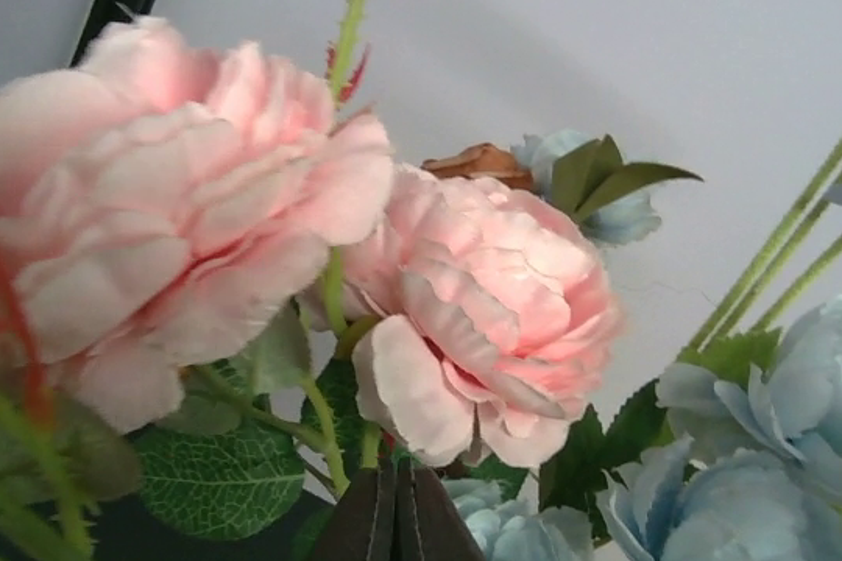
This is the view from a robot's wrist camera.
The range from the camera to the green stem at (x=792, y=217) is 19.9cm.
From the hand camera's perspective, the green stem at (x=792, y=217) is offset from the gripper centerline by 0.6cm up.
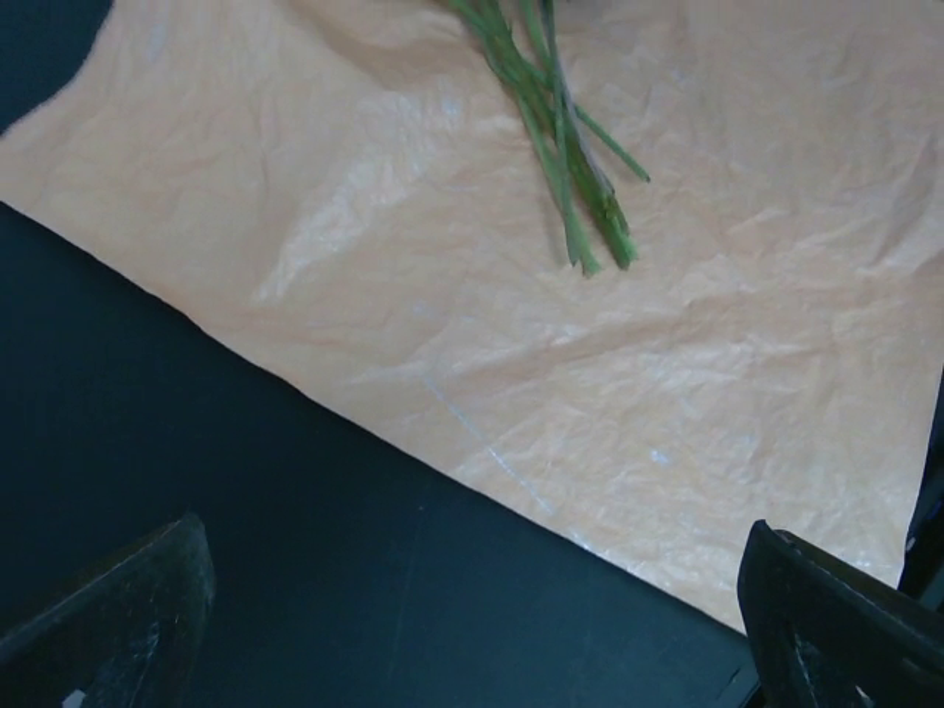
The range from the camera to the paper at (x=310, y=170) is 33.4cm.
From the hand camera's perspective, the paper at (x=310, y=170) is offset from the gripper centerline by 2.5cm up.
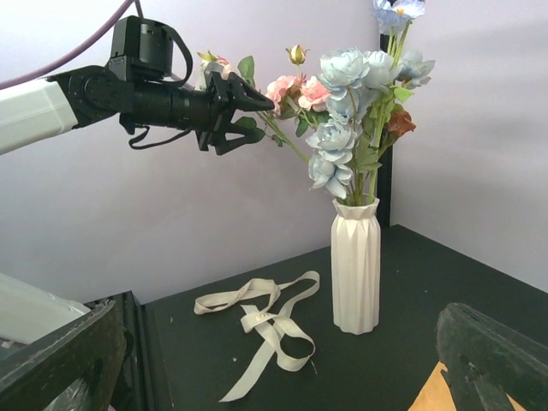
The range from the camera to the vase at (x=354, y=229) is 51.9cm.
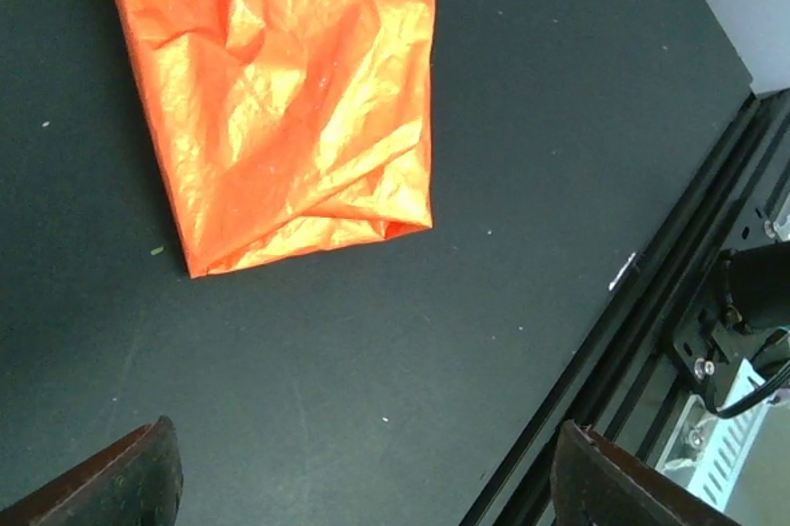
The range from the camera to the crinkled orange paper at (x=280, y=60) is 21.3cm.
